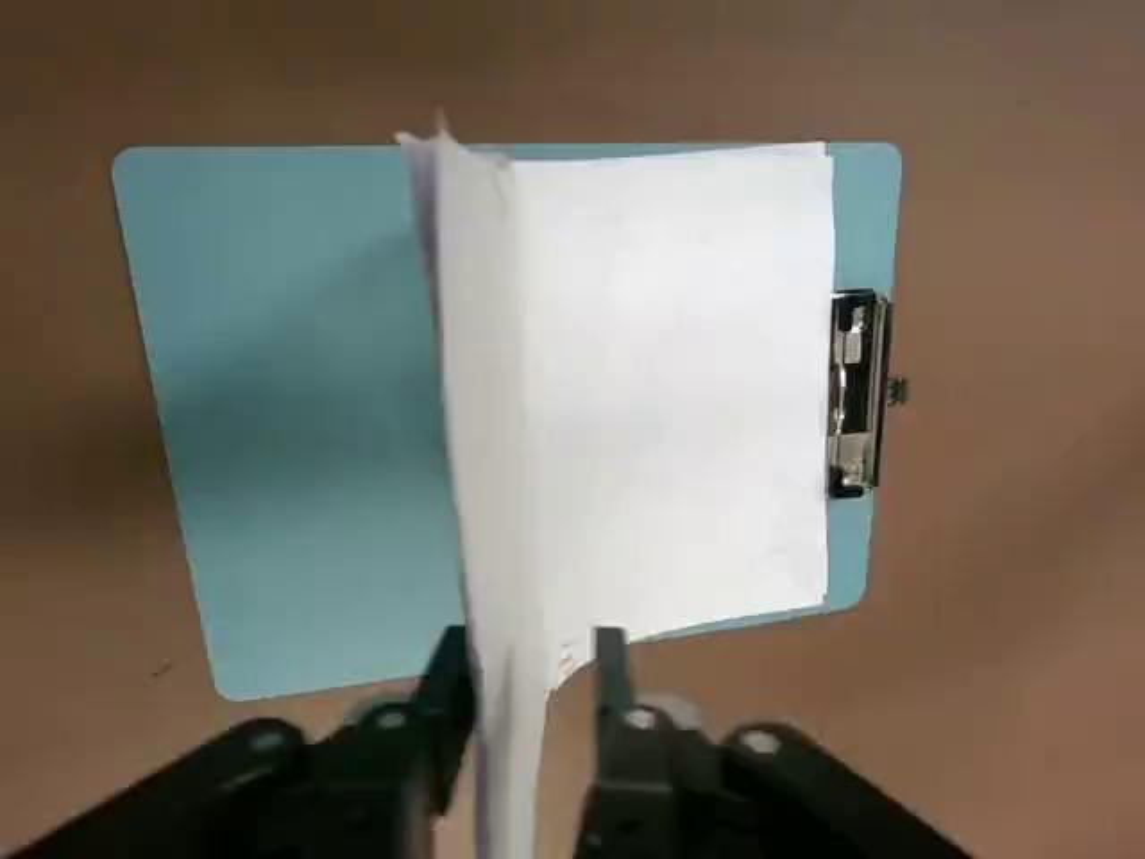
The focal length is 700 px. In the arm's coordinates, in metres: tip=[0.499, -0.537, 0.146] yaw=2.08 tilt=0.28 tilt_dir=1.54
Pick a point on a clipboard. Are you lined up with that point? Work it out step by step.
Clipboard: at (287, 410)
Spot straight below the gripper: (531, 639)
Gap right in the image ~ -0.073 m
Gap up in the image ~ 0.028 m
Image right, in the arm's axes = (cos(yaw), sin(yaw)) = (cos(2.08), sin(2.08)) = (-0.487, 0.873)
Image up, in the arm's axes = (-sin(yaw), cos(yaw)) = (-0.873, -0.487)
Move = gap right * image right + gap up * image up = -0.073 * (-0.487, 0.873) + 0.028 * (-0.873, -0.487) = (0.011, -0.077) m
New position = tip + move = (0.499, -0.537) + (0.011, -0.077) = (0.510, -0.614) m
Length of the move = sqrt(0.011**2 + (-0.077)**2) = 0.078 m
Lined up (within 0.02 m)? 0.078 >= 0.02, so no
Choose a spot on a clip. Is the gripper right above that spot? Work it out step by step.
Clip: at (857, 392)
Spot straight below the gripper: (531, 639)
Gap right in the image ~ 0.175 m
Gap up in the image ~ 0.025 m
Image right, in the arm's axes = (cos(yaw), sin(yaw)) = (cos(2.08), sin(2.08)) = (-0.487, 0.873)
Image up, in the arm's axes = (-sin(yaw), cos(yaw)) = (-0.873, -0.487)
Move = gap right * image right + gap up * image up = 0.175 * (-0.487, 0.873) + 0.025 * (-0.873, -0.487) = (-0.107, 0.141) m
New position = tip + move = (0.499, -0.537) + (-0.107, 0.141) = (0.392, -0.396) m
Length of the move = sqrt((-0.107)**2 + 0.141**2) = 0.177 m
Lined up (within 0.02 m)? 0.177 >= 0.02, so no
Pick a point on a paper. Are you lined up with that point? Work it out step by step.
Paper: at (664, 392)
Spot straight below the gripper: (531, 639)
Gap right in the image ~ 0.082 m
Gap up in the image ~ 0.028 m
Image right, in the arm's axes = (cos(yaw), sin(yaw)) = (cos(2.08), sin(2.08)) = (-0.487, 0.873)
Image up, in the arm's axes = (-sin(yaw), cos(yaw)) = (-0.873, -0.487)
Move = gap right * image right + gap up * image up = 0.082 * (-0.487, 0.873) + 0.028 * (-0.873, -0.487) = (-0.064, 0.058) m
New position = tip + move = (0.499, -0.537) + (-0.064, 0.058) = (0.435, -0.479) m
Length of the move = sqrt((-0.064)**2 + 0.058**2) = 0.086 m
Lined up (within 0.02 m)? 0.086 >= 0.02, so no
